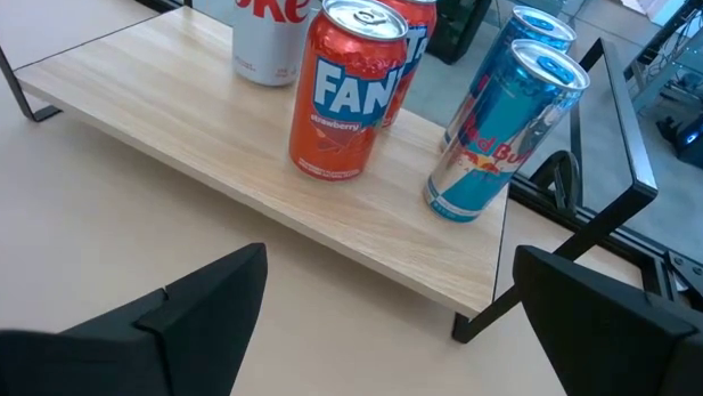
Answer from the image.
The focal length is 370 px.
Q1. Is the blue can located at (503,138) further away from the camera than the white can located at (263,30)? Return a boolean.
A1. False

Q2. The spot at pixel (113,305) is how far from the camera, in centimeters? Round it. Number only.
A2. 24

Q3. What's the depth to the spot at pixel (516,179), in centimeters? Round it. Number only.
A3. 41

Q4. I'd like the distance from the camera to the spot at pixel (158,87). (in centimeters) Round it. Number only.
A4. 32

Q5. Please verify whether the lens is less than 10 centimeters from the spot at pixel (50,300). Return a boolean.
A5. False

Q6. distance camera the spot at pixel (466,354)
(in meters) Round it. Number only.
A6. 0.28

